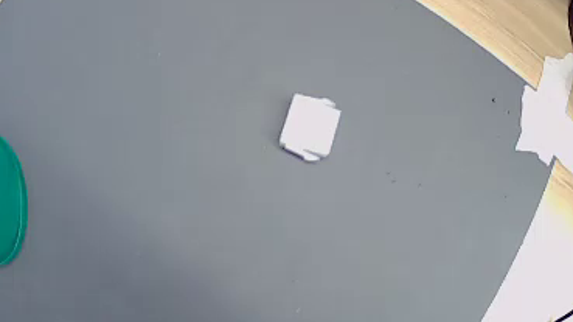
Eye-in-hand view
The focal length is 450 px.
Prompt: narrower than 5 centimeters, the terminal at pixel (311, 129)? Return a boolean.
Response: true

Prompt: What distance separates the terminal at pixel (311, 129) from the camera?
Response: 21.4 centimeters

